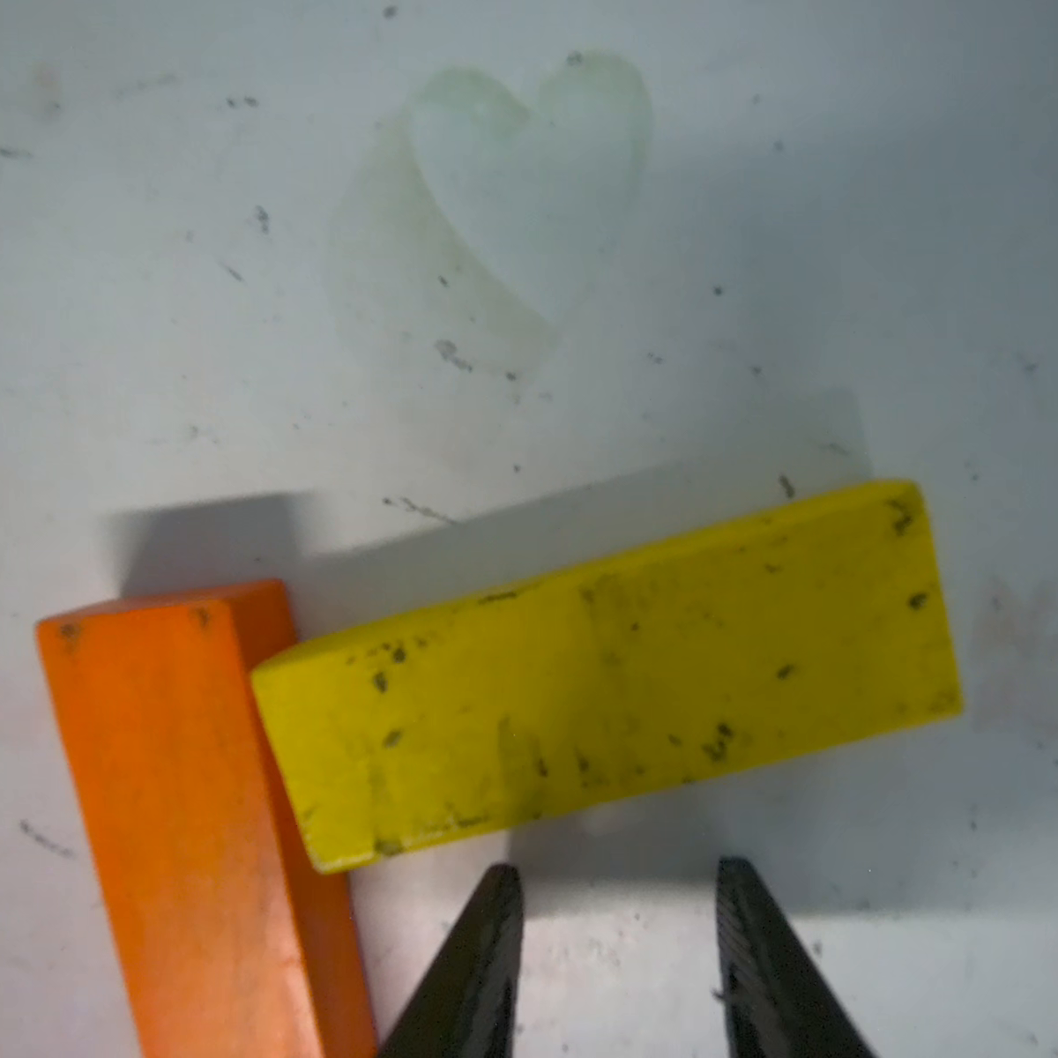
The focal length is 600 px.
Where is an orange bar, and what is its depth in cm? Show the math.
Position in the image: (182, 824)
Edge pixels: (93, 860), (294, 819)
Apparent size = sqrt((294 - 93)^2 + (860 - 819)^2) = 205 px
True size ≈ 3.0 cm
Depth = focal length * true size / apparent size = 600 * 3.0 / 205 = 8.8 cm
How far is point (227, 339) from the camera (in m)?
0.089
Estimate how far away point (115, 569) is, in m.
0.095
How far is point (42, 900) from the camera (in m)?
0.104
